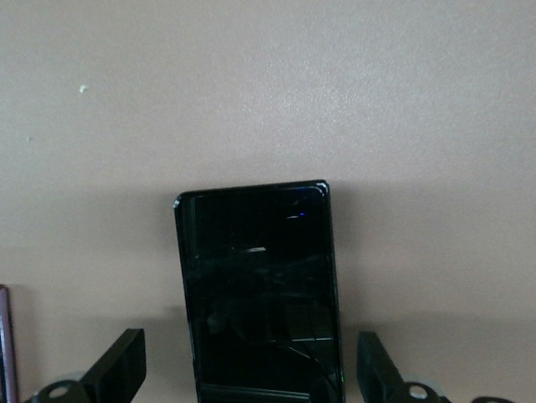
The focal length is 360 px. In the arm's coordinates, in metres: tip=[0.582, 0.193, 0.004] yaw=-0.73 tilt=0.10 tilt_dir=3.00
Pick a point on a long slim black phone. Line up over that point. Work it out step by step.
Long slim black phone: pixel (258, 301)
Spot straight below the gripper: (252, 338)
Offset right in the image ≈ 0.004 m
Offset up in the image ≈ 0.018 m
Image right, in the arm's axes = (cos(yaw), sin(yaw)) = (cos(-0.73), sin(-0.73)) = (0.745, -0.667)
Image up, in the arm's axes = (-sin(yaw), cos(yaw)) = (0.667, 0.745)
Move = offset right × image right + offset up × image up = 0.004 × (0.745, -0.667) + 0.018 × (0.667, 0.745) = (0.015, 0.011) m
New position = tip + move = (0.582, 0.193) + (0.015, 0.011) = (0.597, 0.204) m
Length of the move = √(0.015² + 0.011²) = 0.019 m
Already lined up (within 0.02 m)? 0.019 < 0.02, so yes
